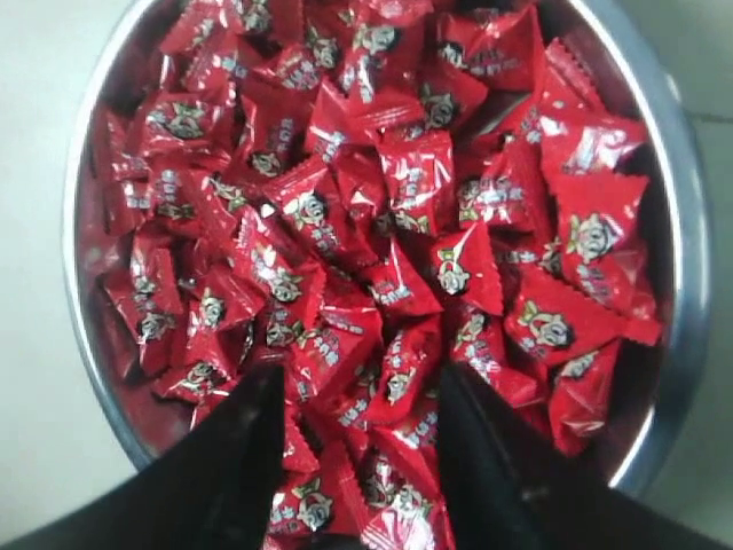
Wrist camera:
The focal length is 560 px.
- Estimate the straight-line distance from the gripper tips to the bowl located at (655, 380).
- 7.2 cm.
